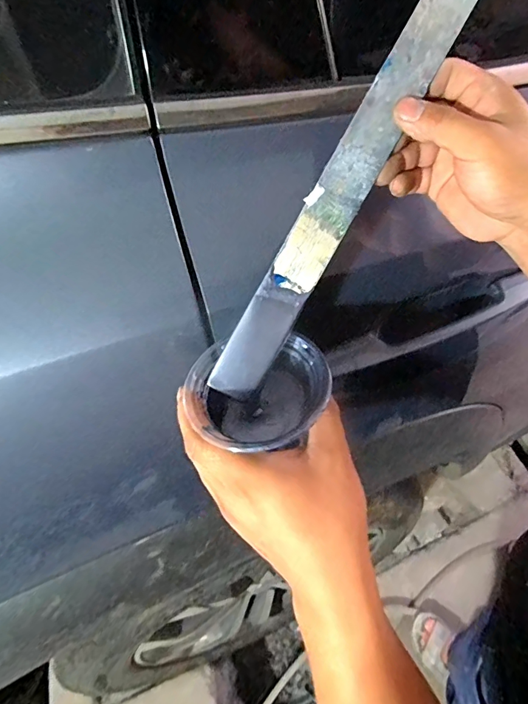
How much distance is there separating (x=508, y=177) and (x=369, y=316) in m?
0.156

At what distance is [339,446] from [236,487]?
0.209 feet

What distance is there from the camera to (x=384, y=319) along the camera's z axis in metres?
0.345

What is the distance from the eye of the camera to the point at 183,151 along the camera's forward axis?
0.933 ft

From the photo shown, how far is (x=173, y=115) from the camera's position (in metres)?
0.278

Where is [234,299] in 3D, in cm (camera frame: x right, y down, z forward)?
(-2.0, -4.1, 30.7)

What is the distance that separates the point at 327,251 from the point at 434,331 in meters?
0.143

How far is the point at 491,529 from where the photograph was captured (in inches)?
48.66

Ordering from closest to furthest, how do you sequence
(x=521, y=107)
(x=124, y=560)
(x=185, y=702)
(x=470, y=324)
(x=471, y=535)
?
(x=521, y=107) < (x=470, y=324) < (x=124, y=560) < (x=185, y=702) < (x=471, y=535)

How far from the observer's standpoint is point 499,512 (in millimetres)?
1247

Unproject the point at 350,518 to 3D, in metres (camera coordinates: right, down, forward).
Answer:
(0.050, 0.090, 0.242)

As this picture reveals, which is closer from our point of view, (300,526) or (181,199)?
(300,526)

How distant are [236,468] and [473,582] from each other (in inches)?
50.04

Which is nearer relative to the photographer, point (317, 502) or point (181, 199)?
point (317, 502)

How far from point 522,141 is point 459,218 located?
6.4cm

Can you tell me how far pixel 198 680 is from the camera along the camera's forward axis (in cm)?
119.6

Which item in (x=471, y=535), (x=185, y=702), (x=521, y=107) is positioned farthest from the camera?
(x=471, y=535)

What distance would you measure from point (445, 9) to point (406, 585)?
1372mm

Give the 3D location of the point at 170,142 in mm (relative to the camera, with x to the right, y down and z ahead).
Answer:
(-64, -146, 281)

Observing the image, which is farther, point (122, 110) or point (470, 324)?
point (470, 324)

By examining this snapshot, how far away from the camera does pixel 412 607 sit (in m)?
1.207

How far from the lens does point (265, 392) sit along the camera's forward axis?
0.303m

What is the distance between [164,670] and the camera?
0.983m
